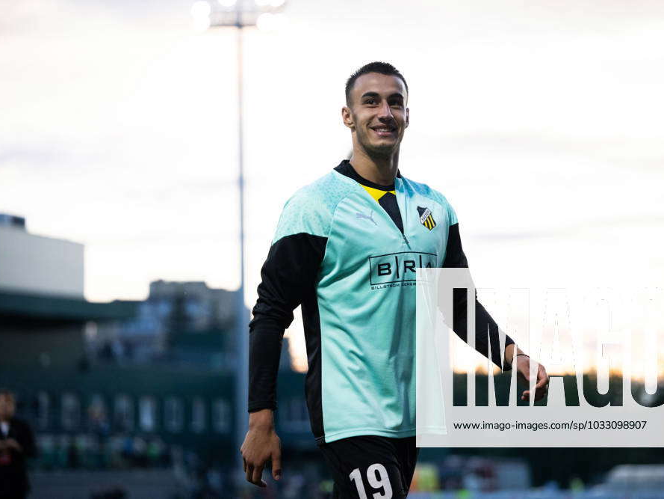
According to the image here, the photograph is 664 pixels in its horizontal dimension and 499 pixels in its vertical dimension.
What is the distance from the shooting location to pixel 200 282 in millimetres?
68565

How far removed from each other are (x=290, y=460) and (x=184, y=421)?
5.31m

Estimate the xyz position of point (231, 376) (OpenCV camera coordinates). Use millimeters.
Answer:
(-4698, 5961, 54540)

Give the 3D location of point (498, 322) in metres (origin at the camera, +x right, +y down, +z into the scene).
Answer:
(0.66, 0.28, 4.56)

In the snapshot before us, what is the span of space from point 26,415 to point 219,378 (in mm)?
14319

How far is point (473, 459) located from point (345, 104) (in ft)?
199

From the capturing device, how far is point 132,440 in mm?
31685

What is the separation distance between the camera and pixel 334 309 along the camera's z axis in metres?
3.74

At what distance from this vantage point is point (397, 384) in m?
3.71

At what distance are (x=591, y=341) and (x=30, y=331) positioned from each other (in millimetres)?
44611

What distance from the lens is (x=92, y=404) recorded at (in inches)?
1983

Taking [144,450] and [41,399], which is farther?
[41,399]

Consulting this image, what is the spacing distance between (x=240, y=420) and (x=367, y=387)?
2271 centimetres

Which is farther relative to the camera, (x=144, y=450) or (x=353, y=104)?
(x=144, y=450)

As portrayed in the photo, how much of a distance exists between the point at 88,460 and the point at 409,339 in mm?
24023

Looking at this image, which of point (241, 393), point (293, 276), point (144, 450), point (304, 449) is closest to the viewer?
point (293, 276)

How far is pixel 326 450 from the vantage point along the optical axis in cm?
377

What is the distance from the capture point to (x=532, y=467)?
233 ft

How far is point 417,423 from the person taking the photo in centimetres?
375

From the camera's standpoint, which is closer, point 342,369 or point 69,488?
point 342,369

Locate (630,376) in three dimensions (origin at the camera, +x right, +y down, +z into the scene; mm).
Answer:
(1273, 542, 4947)

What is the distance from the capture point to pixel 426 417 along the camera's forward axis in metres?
3.78

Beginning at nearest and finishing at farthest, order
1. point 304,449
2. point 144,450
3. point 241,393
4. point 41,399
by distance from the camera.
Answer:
point 241,393 → point 144,450 → point 41,399 → point 304,449
